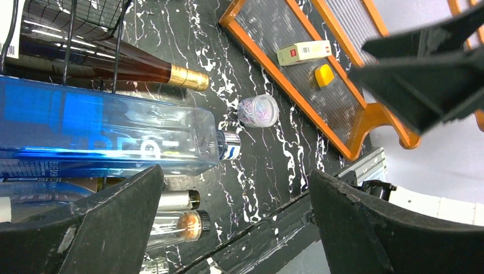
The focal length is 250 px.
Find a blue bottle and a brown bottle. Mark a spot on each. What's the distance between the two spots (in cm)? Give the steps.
Blue bottle: at (81, 132), depth ≈ 18.0 cm
Brown bottle: at (44, 27), depth ≈ 24.3 cm
Difference in the image plane ≈ 13.2 cm
Depth difference = 24.3 - 18.0 = 6.3 cm
Straight-line distance = √(difference in the image plane² + depth difference²) = √(13.2² + 6.3²) = 14.6 cm
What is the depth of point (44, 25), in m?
0.24
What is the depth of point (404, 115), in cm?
21.1
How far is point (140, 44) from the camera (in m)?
0.37
